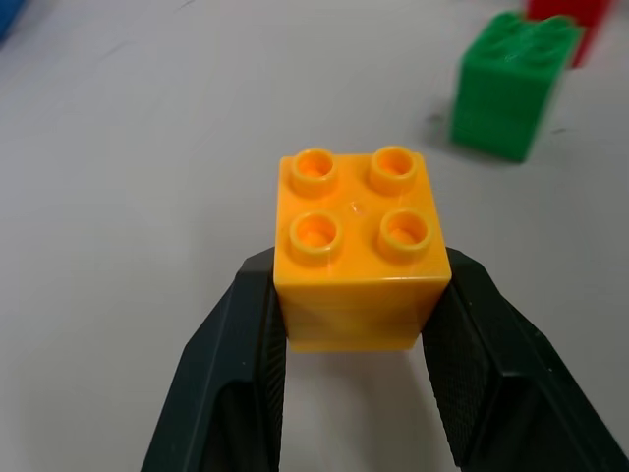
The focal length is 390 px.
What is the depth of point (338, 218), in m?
0.079
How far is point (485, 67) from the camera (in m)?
0.128
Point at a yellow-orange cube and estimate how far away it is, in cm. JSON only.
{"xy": [361, 270], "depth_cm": 7.2}
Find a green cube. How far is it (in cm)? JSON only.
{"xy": [514, 64], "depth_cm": 12.6}
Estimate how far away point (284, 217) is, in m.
0.080
